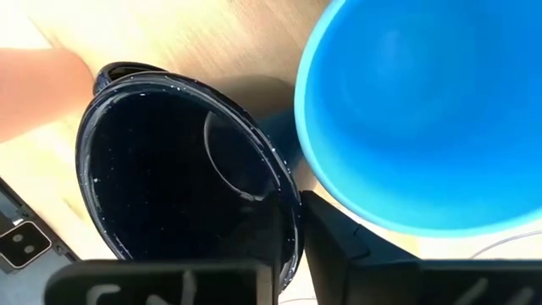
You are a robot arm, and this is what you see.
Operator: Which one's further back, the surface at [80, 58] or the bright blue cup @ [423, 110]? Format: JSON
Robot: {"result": "surface at [80, 58]"}
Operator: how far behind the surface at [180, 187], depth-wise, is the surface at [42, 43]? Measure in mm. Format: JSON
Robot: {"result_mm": 81}
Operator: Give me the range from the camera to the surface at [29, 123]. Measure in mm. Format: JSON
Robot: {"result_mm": 204}
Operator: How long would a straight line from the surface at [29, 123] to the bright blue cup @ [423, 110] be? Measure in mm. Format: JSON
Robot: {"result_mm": 269}
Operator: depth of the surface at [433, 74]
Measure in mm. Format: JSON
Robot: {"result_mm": 143}
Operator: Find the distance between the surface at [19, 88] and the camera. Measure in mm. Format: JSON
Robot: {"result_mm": 190}
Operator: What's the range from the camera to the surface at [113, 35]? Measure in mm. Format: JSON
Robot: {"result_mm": 227}
